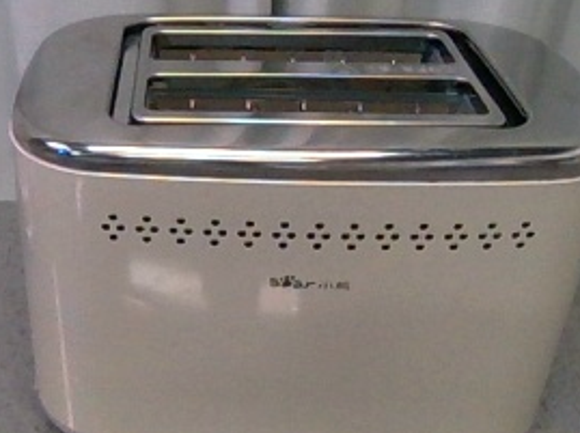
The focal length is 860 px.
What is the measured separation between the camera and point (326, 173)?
330 mm

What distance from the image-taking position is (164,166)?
32.1 cm

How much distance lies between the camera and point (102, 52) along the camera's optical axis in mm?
393

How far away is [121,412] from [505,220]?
7.31 inches

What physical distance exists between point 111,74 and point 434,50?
0.173 meters

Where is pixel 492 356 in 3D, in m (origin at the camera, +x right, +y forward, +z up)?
(0.086, 0.393, -0.061)

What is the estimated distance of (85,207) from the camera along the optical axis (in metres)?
0.327

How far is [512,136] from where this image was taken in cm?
35.4

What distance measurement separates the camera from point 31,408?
1.443 feet

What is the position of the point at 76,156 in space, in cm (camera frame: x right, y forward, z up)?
(-8.1, 31.9, 2.3)

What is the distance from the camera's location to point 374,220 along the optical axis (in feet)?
1.132

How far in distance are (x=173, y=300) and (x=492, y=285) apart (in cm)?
13.1

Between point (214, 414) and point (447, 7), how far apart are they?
1.126ft

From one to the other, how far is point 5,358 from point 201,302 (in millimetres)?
174

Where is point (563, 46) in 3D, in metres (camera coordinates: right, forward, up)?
(0.194, 0.656, 0.123)

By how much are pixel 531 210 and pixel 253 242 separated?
109 millimetres

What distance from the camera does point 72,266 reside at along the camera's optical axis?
0.344 m

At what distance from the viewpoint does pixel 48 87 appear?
0.358m
